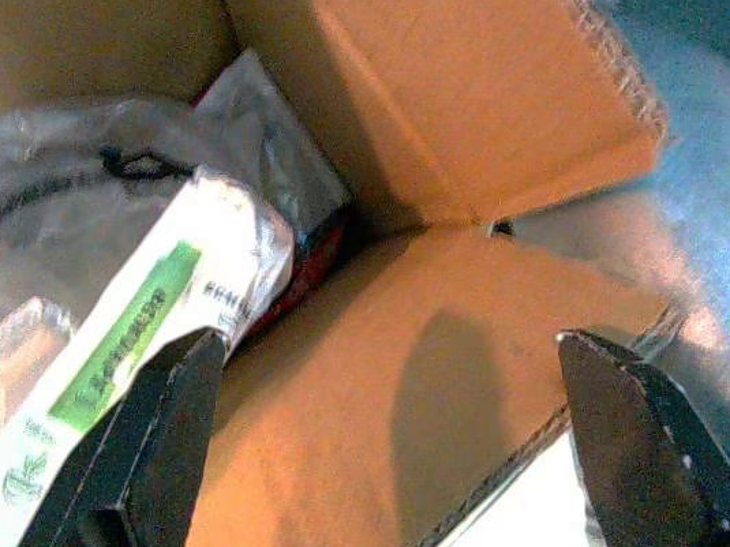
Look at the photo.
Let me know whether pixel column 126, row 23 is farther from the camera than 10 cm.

Yep.

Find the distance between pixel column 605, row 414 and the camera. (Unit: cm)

9.0

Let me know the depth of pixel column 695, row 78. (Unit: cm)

16.2

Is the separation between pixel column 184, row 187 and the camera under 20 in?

Yep.

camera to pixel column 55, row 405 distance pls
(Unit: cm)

17.9

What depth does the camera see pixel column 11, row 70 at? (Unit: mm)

238

